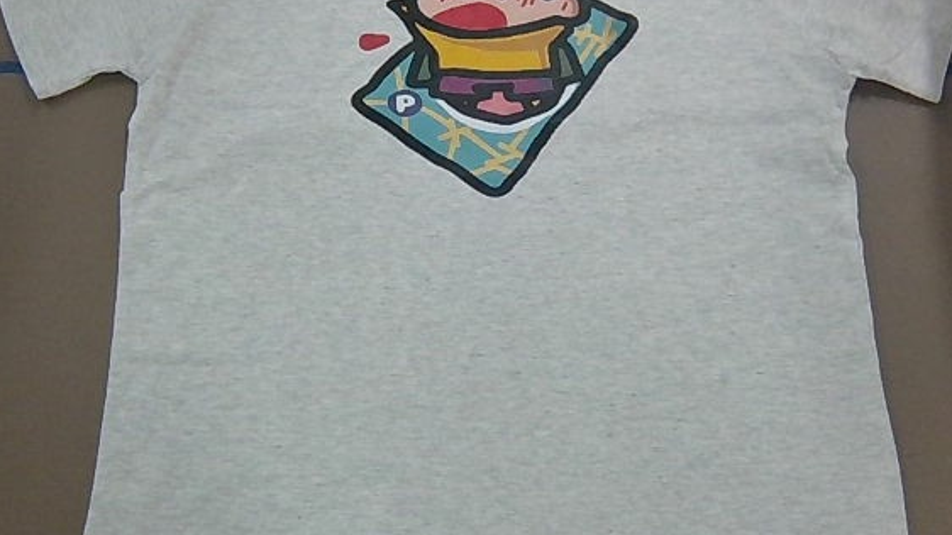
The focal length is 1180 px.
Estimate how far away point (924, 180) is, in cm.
87.0
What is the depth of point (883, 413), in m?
0.804
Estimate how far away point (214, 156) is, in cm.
86.6
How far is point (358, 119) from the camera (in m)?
0.872
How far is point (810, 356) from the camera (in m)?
0.822
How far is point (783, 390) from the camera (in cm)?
81.3
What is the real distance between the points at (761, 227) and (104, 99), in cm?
49.6
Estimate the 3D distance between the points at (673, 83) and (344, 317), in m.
0.301
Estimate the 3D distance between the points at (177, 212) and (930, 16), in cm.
58.9
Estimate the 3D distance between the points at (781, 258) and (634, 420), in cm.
16.2
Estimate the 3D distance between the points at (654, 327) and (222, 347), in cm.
30.0
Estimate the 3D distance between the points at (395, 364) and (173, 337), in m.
0.155
